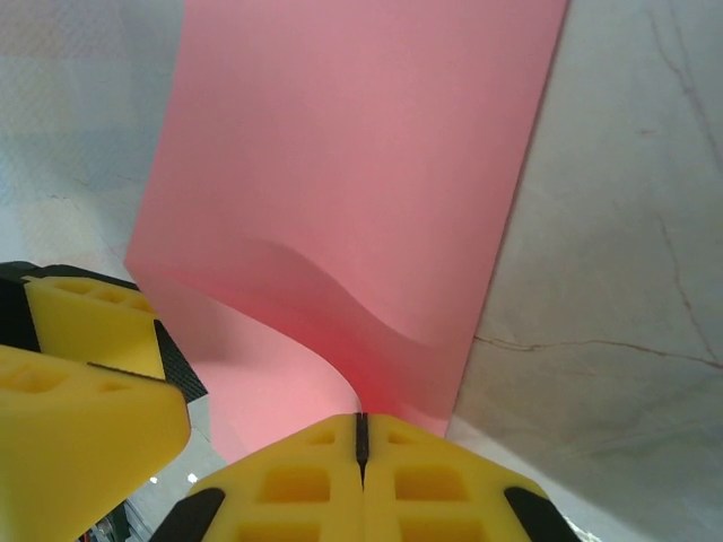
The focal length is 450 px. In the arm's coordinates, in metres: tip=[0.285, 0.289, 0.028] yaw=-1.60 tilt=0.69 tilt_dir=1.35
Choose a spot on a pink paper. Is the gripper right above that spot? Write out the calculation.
Pink paper: pixel (342, 146)
Where the gripper would land: (411, 398)
Offset right in the picture ≈ -0.019 m
Offset up in the picture ≈ 0.058 m
Picture right, in the arm's axes = (cos(yaw), sin(yaw)) = (cos(-1.60), sin(-1.60)) = (-0.029, -1.000)
Picture up, in the arm's axes = (-sin(yaw), cos(yaw)) = (1.000, -0.029)
Move = offset right * picture right + offset up * picture up = -0.019 * (-0.029, -1.000) + 0.058 * (1.000, -0.029) = (0.059, 0.017) m
Goal = tip + move = (0.285, 0.289) + (0.059, 0.017) = (0.344, 0.306) m
Distance to move = sqrt(0.059^2 + 0.017^2) = 0.061 m
Lined up (within 0.02 m)? 0.061 >= 0.02, so no
